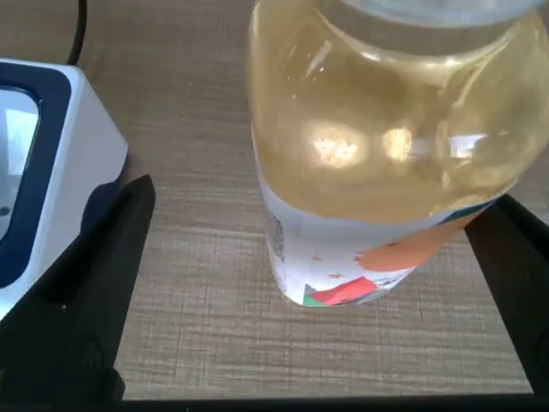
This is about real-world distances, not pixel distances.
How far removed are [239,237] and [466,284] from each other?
12.6 centimetres

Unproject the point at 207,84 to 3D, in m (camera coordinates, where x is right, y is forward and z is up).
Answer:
(-0.043, 0.237, 0.078)

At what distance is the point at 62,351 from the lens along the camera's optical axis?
0.06 metres

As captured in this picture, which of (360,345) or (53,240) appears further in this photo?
(360,345)

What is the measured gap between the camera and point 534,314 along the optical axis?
0.08 metres

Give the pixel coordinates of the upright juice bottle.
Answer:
(397, 136)

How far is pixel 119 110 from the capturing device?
223mm

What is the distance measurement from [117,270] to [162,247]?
0.358 ft

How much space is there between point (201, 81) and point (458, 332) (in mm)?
208

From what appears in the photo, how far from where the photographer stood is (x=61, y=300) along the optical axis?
0.07 m

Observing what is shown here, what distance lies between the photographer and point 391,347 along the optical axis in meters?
0.19

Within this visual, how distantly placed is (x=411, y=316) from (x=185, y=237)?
0.412 ft

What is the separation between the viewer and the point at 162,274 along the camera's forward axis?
0.624ft

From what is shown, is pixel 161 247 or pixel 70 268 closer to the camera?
pixel 70 268

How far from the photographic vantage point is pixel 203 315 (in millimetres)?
185

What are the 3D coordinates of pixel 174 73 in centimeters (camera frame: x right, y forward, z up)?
(-6.4, 23.7, 8.5)

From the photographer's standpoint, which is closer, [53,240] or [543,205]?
[53,240]

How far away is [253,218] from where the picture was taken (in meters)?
0.21
